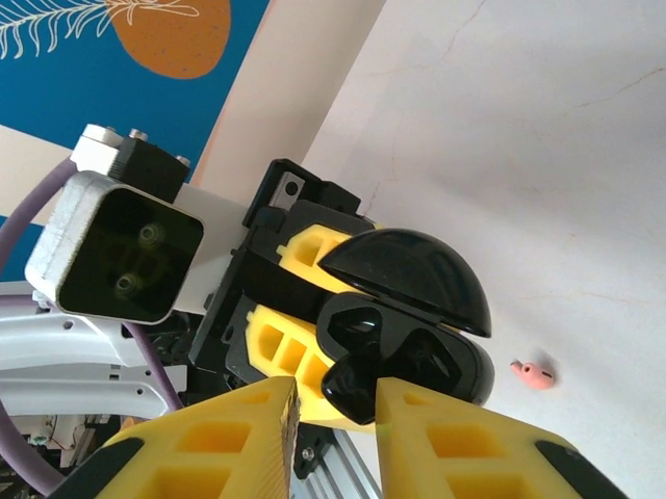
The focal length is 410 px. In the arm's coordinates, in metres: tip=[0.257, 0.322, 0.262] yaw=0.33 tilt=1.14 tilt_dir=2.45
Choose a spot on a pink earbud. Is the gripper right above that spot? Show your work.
Pink earbud: at (537, 378)
Going straight down, the gripper lands at: (336, 395)
Error right in the image ≈ -0.055 m (measured in the arm's xy plane; from this camera angle, the point appears right of the landing spot)
Error up in the image ≈ 0.027 m
Image right, in the arm's axes = (cos(yaw), sin(yaw)) = (cos(0.33), sin(0.33)) = (0.946, 0.324)
Image up, in the arm's axes = (-sin(yaw), cos(yaw)) = (-0.324, 0.946)
Move = error right × image right + error up × image up = -0.055 × (0.946, 0.324) + 0.027 × (-0.324, 0.946) = (-0.061, 0.008) m
Goal = tip + move = (0.257, 0.322) + (-0.061, 0.008) = (0.196, 0.330) m
Length of the move = √((-0.061)² + 0.008²) = 0.062 m
Lined up (within 0.02 m)? 0.062 ≥ 0.02, so no
